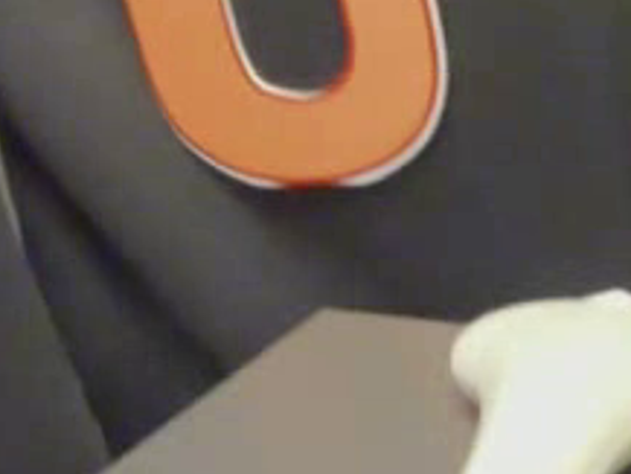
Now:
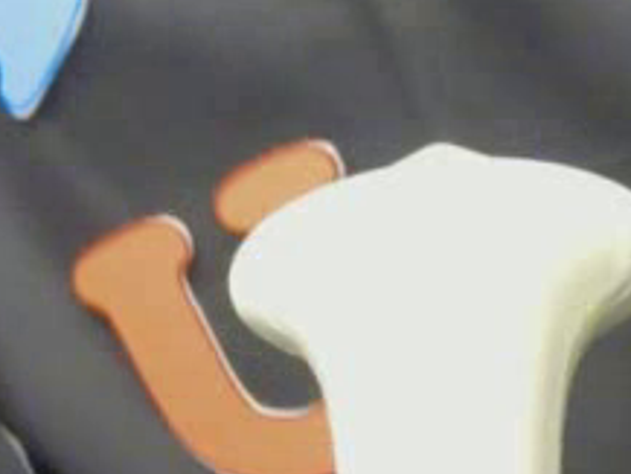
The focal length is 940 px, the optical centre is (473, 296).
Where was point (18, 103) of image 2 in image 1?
out of view
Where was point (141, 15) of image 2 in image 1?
out of view
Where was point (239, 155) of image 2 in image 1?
out of view
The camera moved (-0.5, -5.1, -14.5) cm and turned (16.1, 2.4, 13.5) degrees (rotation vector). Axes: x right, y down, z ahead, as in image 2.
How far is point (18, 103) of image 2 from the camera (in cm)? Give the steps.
Match in image 1: out of view, so can't triangulate
Estimated depth ≈ 72.2 cm
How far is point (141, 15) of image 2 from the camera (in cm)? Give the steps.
Match in image 1: out of view, so can't triangulate
Estimated depth ≈ 67.7 cm
